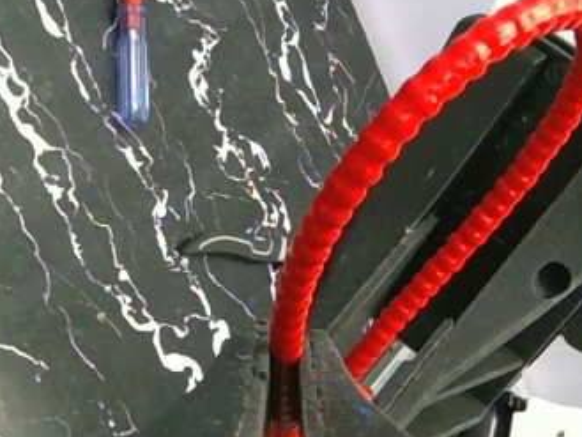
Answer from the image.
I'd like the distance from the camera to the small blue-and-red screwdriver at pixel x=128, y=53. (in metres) 0.516 metres
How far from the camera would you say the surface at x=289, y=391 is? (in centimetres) 12.6 centimetres
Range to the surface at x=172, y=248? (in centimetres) 53.0 centimetres
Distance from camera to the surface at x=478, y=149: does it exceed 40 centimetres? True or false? False
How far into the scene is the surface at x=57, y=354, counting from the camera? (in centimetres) 44.8 centimetres
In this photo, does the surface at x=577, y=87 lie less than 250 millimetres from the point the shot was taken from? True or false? True
